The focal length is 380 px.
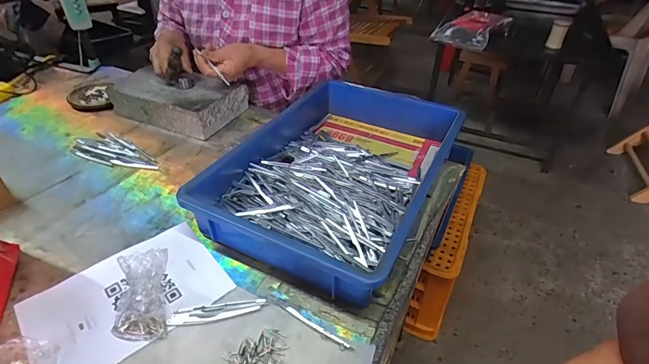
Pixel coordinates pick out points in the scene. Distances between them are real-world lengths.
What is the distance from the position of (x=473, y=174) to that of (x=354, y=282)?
0.77 m

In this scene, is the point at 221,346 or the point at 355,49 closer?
the point at 221,346

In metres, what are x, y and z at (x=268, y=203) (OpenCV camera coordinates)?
(-0.080, 0.030, 0.549)

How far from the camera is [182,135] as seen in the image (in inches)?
28.57

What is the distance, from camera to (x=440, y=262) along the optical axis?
0.86 metres

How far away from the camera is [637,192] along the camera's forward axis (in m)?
1.24

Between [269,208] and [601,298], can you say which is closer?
[269,208]

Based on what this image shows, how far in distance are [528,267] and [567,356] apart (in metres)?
0.26

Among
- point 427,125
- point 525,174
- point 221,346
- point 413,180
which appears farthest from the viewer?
point 525,174

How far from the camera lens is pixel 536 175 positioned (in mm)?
1388

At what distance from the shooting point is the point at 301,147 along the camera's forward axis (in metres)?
0.67

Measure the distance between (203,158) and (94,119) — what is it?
0.26 meters

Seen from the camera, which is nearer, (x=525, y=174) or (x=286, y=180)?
(x=286, y=180)

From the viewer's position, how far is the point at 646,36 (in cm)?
137.3

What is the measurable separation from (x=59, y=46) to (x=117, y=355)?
5.496 ft

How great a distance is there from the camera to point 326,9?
2.535 feet

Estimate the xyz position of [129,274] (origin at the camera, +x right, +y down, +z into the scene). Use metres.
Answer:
(-0.216, 0.102, 0.425)

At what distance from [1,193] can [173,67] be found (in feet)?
1.09

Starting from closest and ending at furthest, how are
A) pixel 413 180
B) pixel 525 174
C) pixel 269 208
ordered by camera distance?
pixel 269 208, pixel 413 180, pixel 525 174

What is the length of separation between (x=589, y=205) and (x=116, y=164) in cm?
139.0

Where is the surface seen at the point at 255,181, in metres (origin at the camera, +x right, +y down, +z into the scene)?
(-0.104, 0.000, 0.577)

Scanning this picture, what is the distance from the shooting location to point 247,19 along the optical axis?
770mm

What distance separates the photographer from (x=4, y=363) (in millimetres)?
375
